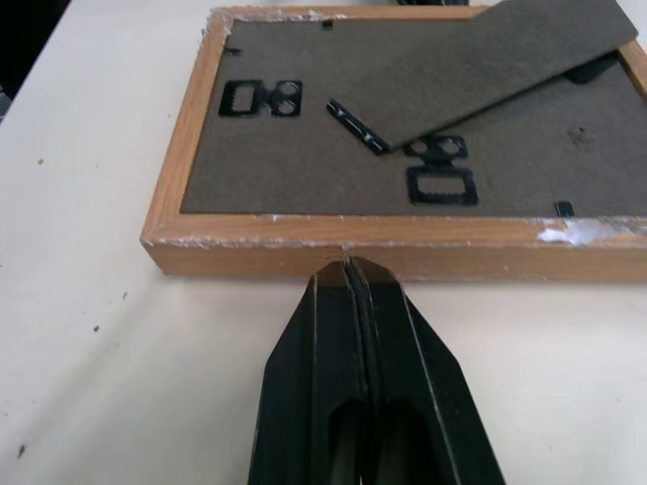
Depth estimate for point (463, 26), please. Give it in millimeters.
144 millimeters
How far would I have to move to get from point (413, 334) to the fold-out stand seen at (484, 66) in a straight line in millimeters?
110 millimeters
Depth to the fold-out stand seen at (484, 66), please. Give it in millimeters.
135 millimeters
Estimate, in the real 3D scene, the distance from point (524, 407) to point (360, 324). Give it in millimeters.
66 millimeters
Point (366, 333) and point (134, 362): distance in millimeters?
77 millimeters
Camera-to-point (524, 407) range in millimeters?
103 millimeters
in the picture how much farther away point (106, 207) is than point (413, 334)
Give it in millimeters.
72 millimeters
